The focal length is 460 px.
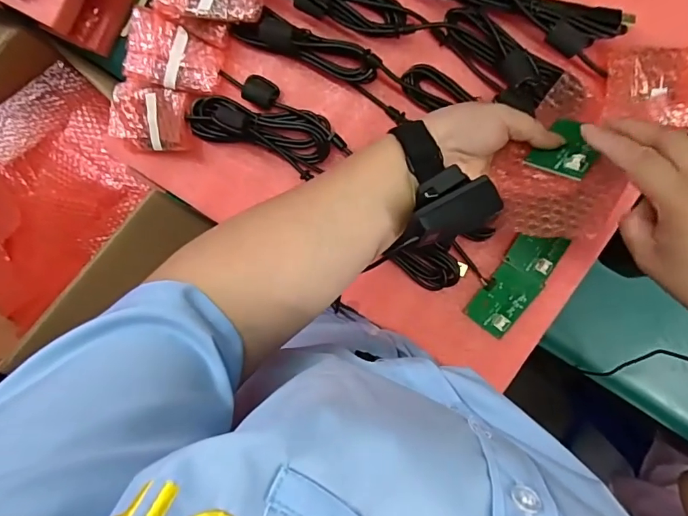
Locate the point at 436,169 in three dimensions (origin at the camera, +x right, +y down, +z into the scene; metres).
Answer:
(0.068, -0.065, 0.338)

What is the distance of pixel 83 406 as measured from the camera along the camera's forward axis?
0.198 metres

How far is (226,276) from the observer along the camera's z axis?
27.6 cm

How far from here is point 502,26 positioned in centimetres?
42.9

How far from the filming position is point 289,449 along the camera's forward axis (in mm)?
148

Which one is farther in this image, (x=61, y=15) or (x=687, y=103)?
(x=61, y=15)

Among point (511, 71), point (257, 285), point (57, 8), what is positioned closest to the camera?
point (257, 285)

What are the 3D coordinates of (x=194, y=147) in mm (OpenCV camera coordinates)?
(-154, -114, 472)

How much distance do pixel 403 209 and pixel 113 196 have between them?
57.2cm

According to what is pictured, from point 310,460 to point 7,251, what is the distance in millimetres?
821

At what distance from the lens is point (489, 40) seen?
41.4cm

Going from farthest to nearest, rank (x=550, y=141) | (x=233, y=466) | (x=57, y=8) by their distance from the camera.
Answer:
1. (x=57, y=8)
2. (x=550, y=141)
3. (x=233, y=466)

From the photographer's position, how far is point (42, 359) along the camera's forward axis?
23.1 cm

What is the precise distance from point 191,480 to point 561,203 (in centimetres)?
30.2

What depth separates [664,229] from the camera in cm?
29.2

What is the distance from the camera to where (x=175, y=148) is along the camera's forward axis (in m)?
0.466

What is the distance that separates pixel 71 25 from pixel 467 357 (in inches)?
23.76

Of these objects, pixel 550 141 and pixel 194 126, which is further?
pixel 194 126

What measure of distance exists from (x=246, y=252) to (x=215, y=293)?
1.24 inches

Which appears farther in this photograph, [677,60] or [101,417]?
[677,60]

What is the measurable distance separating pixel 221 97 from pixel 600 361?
21.16 inches

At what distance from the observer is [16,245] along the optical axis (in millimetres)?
758

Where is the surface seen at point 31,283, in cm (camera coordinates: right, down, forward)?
(-52.8, 4.3, 77.4)
